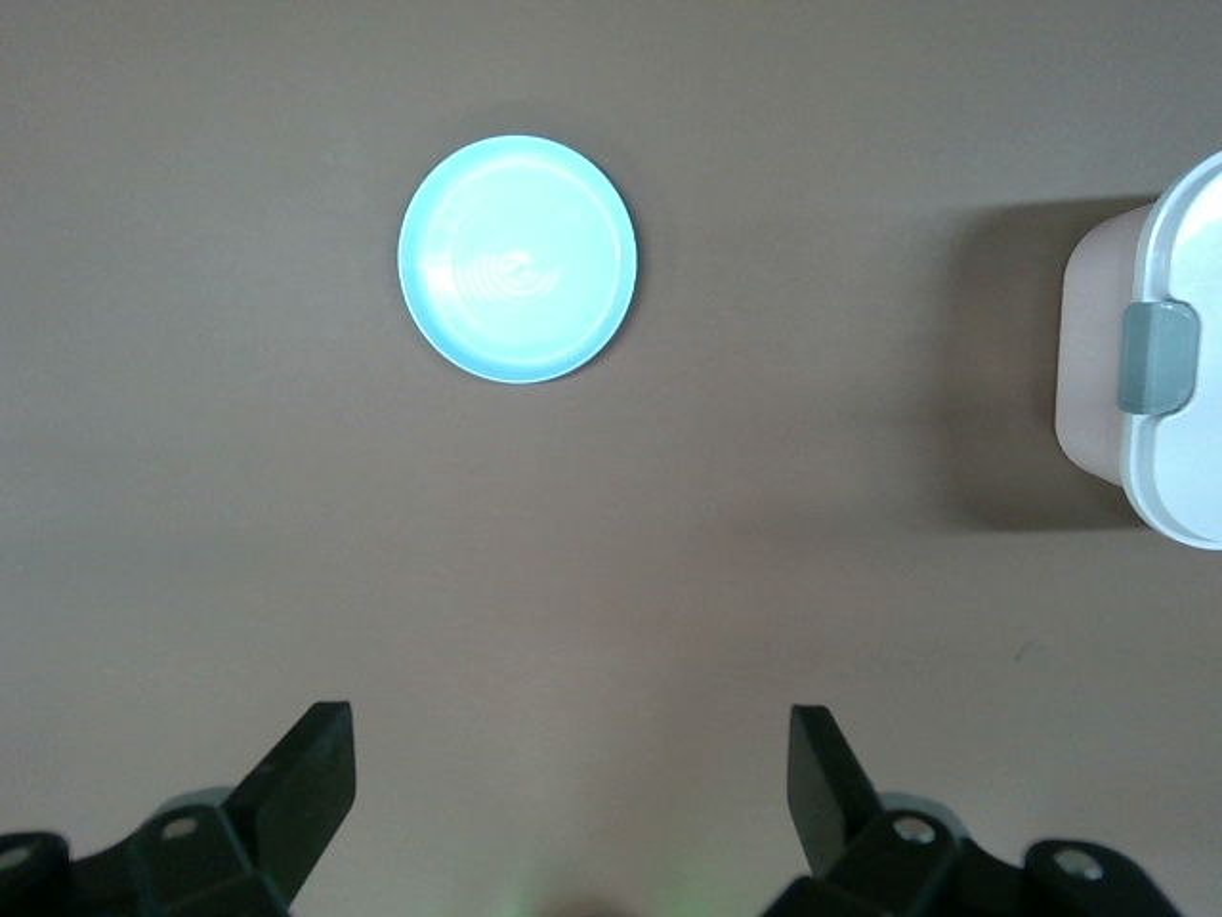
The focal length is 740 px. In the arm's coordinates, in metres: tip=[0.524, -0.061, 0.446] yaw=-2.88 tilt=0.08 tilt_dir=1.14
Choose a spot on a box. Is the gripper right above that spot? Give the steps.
Box: pixel (1165, 365)
Going straight down, the gripper lands at: (632, 460)
Error right in the image ≈ 0.314 m
Error up in the image ≈ 0.075 m
Image right, in the arm's axes = (cos(yaw), sin(yaw)) = (cos(-2.88), sin(-2.88)) = (-0.966, -0.259)
Image up, in the arm's axes = (-sin(yaw), cos(yaw)) = (0.259, -0.966)
Move = error right × image right + error up × image up = 0.314 × (-0.966, -0.259) + 0.075 × (0.259, -0.966) = (-0.284, -0.154) m
Goal = tip + move = (0.524, -0.061) + (-0.284, -0.154) = (0.240, -0.215) m
Distance to move = √((-0.284)² + (-0.154)²) = 0.323 m
Lined up (within 0.02 m)? 0.323 ≥ 0.02, so no
